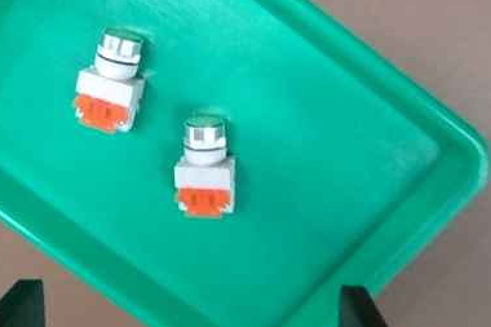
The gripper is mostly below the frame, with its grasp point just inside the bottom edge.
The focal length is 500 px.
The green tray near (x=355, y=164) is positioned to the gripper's right.
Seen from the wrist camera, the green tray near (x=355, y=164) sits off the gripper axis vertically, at 19 millimeters up.
